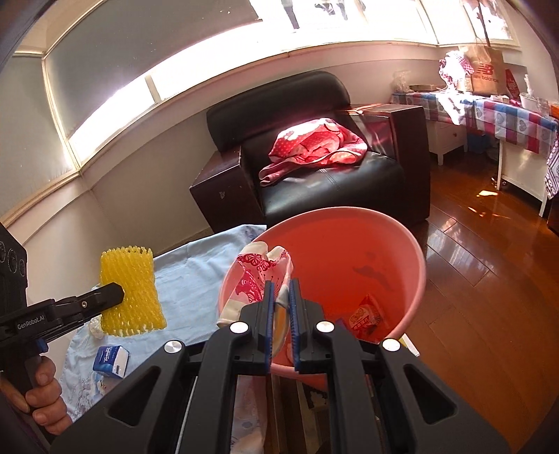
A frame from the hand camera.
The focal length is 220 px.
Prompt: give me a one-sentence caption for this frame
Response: Black gripper arms work around a big red bowl on a blue-covered surface, with an armchair and sloping windows behind.

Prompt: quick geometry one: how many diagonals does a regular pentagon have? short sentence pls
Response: A regular pentagon has five diagonals.

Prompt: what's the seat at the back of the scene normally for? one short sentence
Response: It's an armchair, normally used for one person to sit and relax in.

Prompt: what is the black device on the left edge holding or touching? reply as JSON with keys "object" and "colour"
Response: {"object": "fuzzy textured piece, like a sponge or cloth", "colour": "yellow"}

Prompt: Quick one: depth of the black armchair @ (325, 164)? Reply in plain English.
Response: Relative to the camera, the black armchair @ (325, 164) sits at a depth of 83.3 cm.

